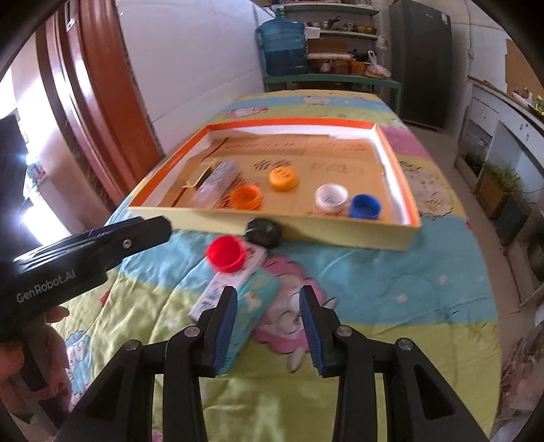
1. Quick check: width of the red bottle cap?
approx. 1.3 inches
